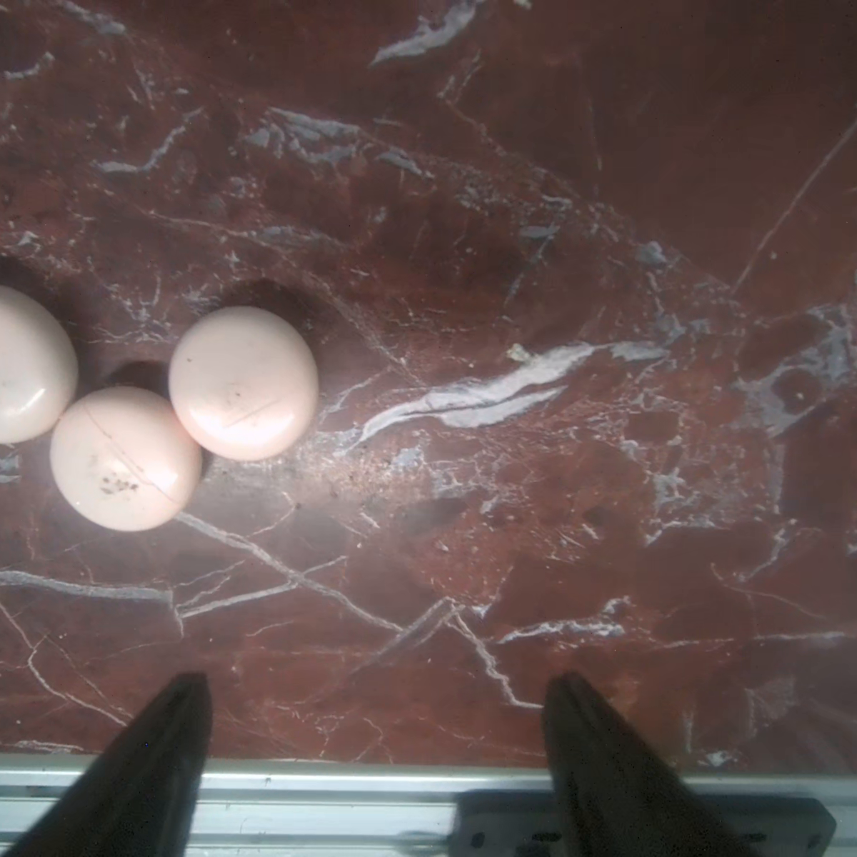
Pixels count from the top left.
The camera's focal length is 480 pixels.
With depth held fixed, what translation aligns the gripper with the pink earphones?
A: 0.043 m to the right; 0.029 m down
B: 0.043 m to the left; 0.029 m down
C: 0.043 m to the left; 0.029 m up
D: 0.043 m to the right; 0.029 m up
-> C
Along the approach direction, how far must the gripper still advance to reach the pink earphones?
A: 0.220 m
B: 0.050 m
C: 0.134 m
D: 0.082 m
-> D
